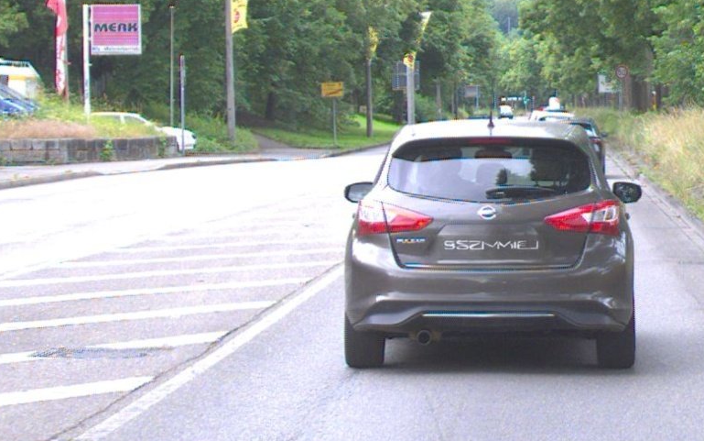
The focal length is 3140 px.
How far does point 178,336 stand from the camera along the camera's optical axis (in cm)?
2151

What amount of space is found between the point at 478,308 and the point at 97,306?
24.5 ft

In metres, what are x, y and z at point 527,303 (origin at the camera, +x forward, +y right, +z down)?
(17.81, 1.00, 0.47)

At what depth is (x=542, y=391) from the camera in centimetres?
1734

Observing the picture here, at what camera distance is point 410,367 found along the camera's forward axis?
19.2 metres

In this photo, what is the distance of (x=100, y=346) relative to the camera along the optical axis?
20.8m

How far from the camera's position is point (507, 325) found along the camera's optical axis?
58.3 ft

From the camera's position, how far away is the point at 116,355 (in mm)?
19820

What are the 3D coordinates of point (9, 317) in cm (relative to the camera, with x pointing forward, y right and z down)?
(2352, -254, 71)

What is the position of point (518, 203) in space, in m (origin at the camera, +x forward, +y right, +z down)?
(17.97, 0.96, -0.10)

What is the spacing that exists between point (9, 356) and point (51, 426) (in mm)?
4793

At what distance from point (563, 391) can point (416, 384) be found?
1.04 meters

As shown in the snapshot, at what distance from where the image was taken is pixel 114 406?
16.2m

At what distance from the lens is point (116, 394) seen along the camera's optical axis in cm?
1679

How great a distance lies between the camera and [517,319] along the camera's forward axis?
58.6 feet
